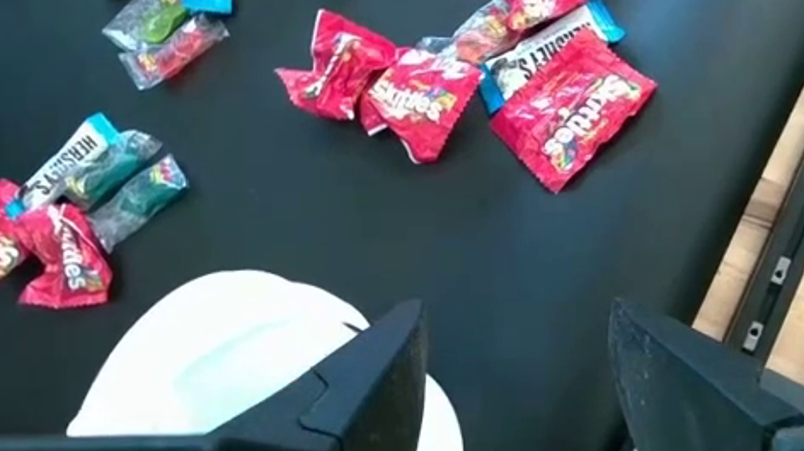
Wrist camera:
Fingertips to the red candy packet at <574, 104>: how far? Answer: 9.1 inches.
